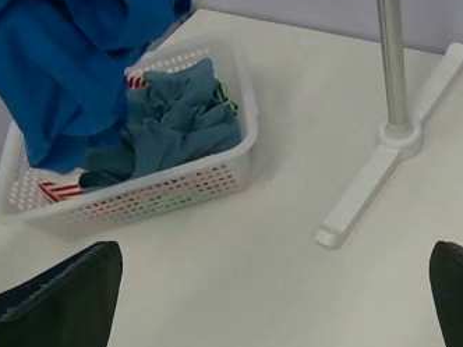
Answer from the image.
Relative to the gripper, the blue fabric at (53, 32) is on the left.
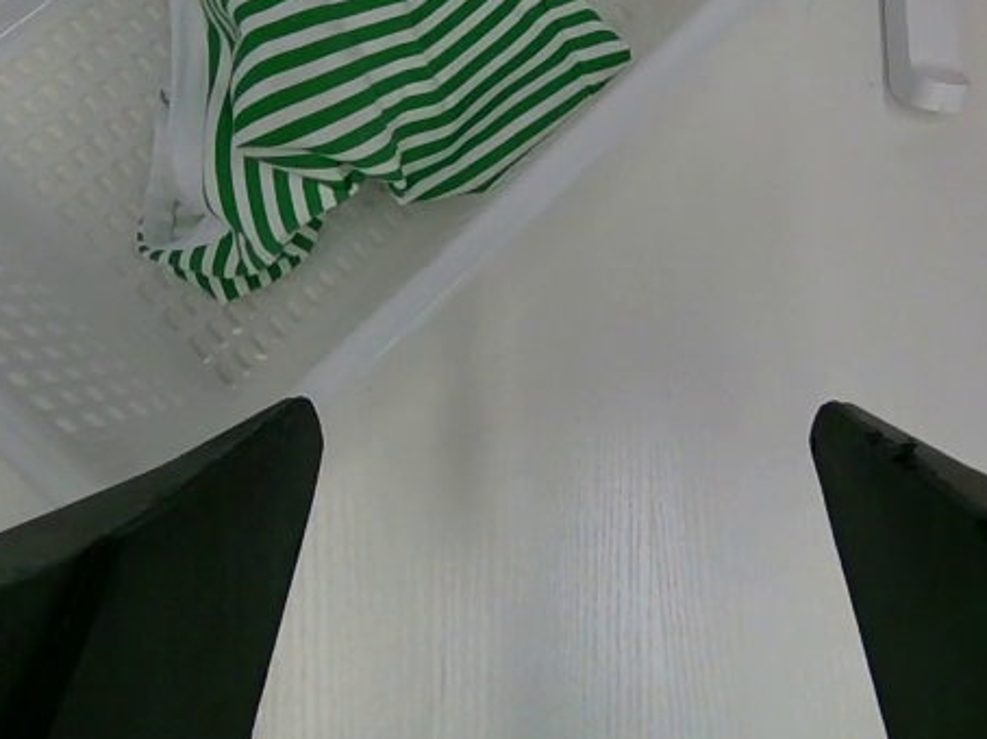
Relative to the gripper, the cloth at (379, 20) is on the left.
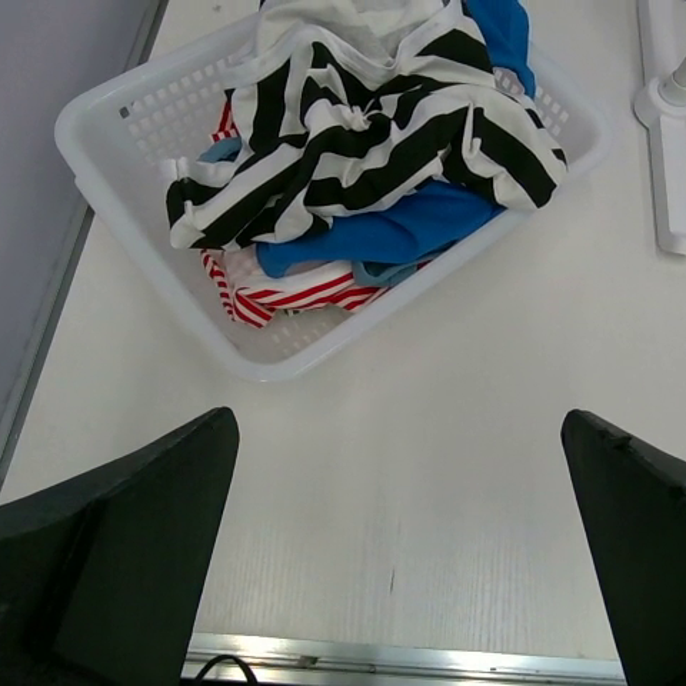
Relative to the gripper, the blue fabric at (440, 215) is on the right.
